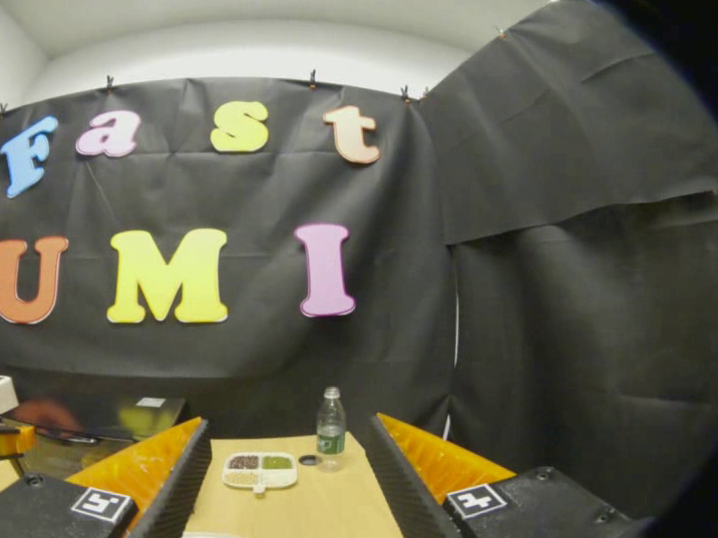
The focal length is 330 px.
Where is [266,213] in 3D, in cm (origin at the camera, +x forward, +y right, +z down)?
(92.1, -27.1, -19.2)

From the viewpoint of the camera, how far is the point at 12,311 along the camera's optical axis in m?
0.519

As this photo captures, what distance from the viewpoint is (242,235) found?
88.4 cm

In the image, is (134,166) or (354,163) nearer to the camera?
(134,166)

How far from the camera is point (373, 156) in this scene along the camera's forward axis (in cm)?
107.8

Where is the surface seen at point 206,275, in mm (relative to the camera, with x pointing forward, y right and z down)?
(819, -422, 14)

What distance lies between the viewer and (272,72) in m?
1.070

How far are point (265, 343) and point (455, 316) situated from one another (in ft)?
2.057

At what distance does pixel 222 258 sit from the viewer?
848 millimetres

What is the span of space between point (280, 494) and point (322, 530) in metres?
0.146

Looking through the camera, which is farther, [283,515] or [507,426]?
[507,426]

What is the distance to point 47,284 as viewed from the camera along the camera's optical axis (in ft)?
1.981

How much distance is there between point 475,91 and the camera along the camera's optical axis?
2.937 feet

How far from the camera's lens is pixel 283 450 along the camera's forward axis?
66.1 centimetres

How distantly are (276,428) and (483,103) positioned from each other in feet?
4.345

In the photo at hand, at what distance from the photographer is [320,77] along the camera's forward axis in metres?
1.129

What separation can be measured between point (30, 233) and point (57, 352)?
0.445 metres

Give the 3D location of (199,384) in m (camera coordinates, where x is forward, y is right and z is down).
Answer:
(0.737, -0.423, 0.357)

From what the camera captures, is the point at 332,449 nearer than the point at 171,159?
Yes

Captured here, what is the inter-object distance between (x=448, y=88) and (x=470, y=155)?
373mm

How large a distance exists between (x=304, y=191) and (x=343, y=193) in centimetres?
12.8
